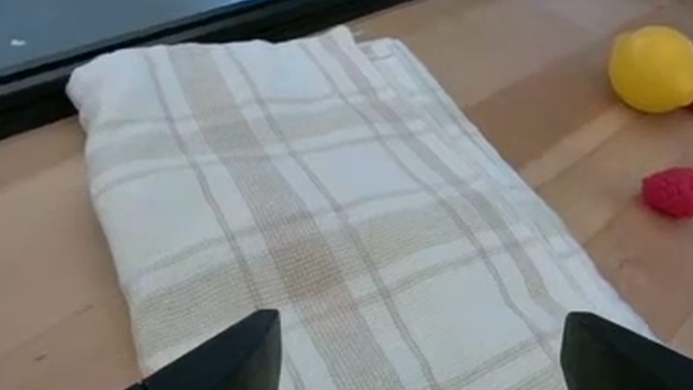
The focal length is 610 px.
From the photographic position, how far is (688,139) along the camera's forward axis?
33.4 cm

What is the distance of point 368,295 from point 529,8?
0.983 feet

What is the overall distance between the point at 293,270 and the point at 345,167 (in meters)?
0.058

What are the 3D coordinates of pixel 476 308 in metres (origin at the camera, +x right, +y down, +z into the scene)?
(0.046, 0.040, 0.210)

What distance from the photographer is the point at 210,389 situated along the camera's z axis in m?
0.075

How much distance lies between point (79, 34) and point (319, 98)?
1805 mm

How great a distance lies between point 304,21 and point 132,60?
11.5 cm

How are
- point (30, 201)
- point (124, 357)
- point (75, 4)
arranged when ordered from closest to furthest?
point (124, 357) < point (30, 201) < point (75, 4)

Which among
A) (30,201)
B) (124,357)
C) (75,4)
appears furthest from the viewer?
(75,4)

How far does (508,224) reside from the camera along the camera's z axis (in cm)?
23.3

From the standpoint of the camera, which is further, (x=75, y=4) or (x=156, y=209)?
(x=75, y=4)

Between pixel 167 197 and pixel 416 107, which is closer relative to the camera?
pixel 167 197

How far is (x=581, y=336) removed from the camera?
0.303 ft

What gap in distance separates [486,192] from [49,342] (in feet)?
0.554

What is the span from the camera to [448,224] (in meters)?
0.231

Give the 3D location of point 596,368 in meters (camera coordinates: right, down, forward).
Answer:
(0.037, 0.026, 0.087)

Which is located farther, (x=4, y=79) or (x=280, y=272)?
(x=4, y=79)

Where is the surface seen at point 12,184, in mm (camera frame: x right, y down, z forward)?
(-137, -4, 249)

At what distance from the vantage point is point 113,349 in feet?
0.647

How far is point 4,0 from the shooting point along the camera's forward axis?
1945 mm

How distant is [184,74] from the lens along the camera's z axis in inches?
11.11

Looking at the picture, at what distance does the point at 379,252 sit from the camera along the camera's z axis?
0.221m

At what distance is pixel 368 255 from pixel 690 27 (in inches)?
14.07
